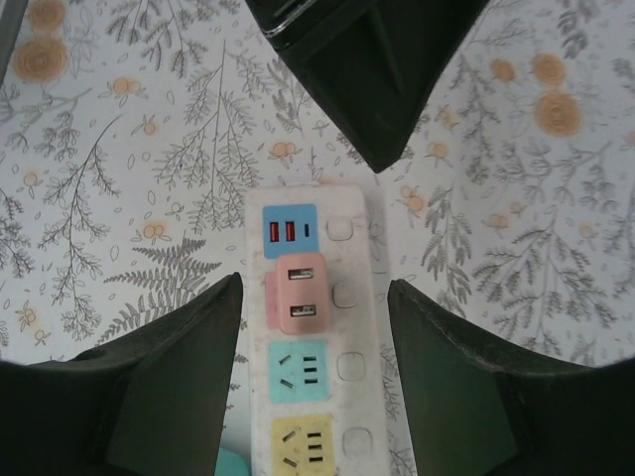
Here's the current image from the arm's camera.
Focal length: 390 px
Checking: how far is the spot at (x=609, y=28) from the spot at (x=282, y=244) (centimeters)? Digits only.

34.1

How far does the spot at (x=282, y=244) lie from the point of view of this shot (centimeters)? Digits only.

24.3

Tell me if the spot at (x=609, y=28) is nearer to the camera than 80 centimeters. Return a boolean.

true

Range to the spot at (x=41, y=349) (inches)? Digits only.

9.8

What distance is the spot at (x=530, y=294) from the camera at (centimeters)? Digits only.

27.6

